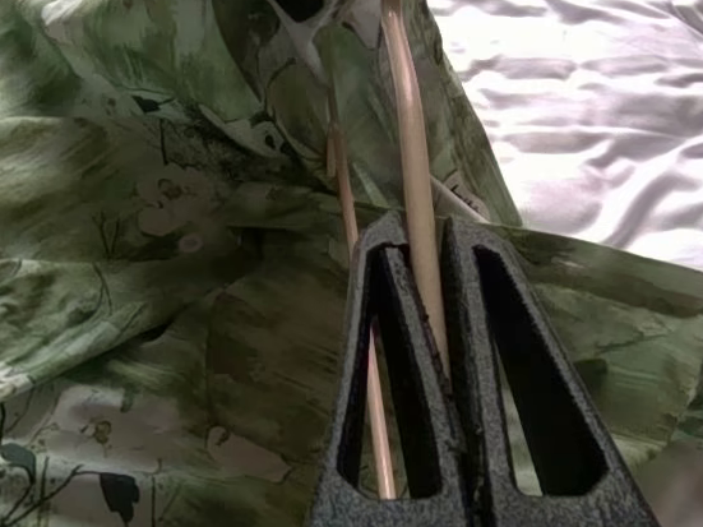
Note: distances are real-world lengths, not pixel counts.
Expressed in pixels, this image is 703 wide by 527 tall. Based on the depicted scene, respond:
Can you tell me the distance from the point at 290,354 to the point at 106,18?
0.17 meters

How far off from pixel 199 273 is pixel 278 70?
0.13m

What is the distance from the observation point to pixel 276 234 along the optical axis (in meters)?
0.41

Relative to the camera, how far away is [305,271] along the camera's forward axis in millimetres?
412

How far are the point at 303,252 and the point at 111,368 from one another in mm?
107

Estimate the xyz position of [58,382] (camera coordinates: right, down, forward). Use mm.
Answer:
(-130, 53, 368)

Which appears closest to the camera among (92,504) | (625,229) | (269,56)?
(269,56)

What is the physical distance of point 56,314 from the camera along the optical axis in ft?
1.28

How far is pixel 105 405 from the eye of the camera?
14.35 inches

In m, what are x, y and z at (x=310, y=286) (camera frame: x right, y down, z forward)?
(-0.020, 0.011, 0.412)

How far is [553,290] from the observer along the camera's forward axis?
35.5 cm

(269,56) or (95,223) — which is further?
(95,223)

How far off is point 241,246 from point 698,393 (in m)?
0.22

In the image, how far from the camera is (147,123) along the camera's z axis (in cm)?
42.3

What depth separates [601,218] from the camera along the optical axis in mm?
481

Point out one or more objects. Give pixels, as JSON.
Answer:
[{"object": "hanger", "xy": [407, 107]}]

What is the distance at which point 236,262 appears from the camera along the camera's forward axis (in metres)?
0.41

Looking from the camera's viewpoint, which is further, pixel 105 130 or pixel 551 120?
pixel 551 120
